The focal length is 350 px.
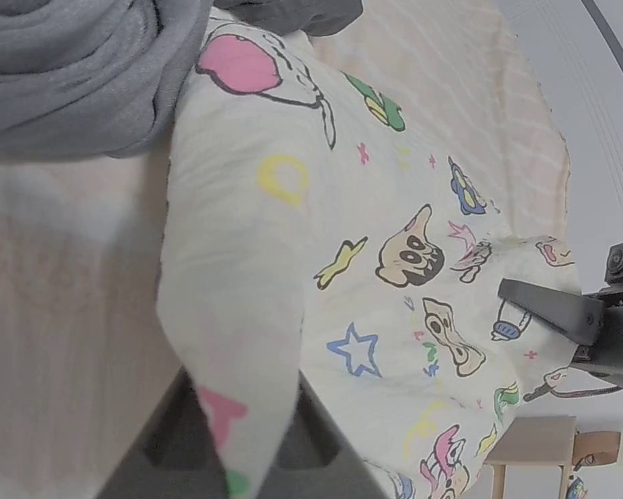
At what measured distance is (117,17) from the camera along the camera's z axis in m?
0.052

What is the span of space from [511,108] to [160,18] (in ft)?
2.938

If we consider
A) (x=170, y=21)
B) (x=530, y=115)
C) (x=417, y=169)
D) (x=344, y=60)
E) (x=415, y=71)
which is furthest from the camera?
(x=530, y=115)

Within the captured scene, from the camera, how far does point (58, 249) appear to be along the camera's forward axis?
0.076 m

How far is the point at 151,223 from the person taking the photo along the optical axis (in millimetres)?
98

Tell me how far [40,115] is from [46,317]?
0.050 meters

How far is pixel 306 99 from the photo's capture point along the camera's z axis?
8.1cm

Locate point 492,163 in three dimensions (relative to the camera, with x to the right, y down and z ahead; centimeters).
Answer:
(27.7, -11.5, 50.1)

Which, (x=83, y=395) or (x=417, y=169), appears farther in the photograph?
(x=417, y=169)

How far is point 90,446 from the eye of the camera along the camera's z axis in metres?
0.078

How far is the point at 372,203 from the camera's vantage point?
0.114 metres

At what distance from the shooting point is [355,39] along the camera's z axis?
0.228 meters

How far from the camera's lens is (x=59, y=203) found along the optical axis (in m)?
0.076

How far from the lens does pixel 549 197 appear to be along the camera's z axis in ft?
2.726

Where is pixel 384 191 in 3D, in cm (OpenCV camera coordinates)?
(2.5, -1.9, 12.0)

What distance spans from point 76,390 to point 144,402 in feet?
0.066

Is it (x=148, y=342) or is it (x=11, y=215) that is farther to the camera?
(x=148, y=342)

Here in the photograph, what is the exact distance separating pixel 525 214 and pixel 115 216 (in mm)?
746

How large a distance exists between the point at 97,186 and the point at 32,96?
0.124 ft

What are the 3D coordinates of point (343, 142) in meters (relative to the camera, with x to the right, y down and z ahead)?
(0.009, -0.029, 0.095)

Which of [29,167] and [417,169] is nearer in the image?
[29,167]

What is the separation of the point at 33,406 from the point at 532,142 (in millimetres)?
957

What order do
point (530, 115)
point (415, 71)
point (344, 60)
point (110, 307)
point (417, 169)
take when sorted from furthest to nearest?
point (530, 115)
point (415, 71)
point (344, 60)
point (417, 169)
point (110, 307)
